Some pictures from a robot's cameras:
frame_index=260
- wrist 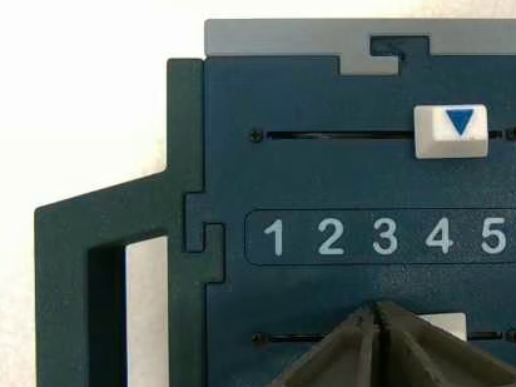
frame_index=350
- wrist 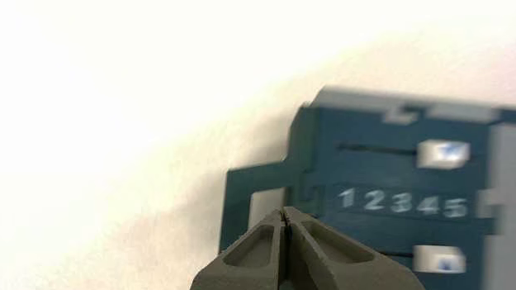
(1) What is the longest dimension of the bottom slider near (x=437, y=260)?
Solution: approx. 3 cm
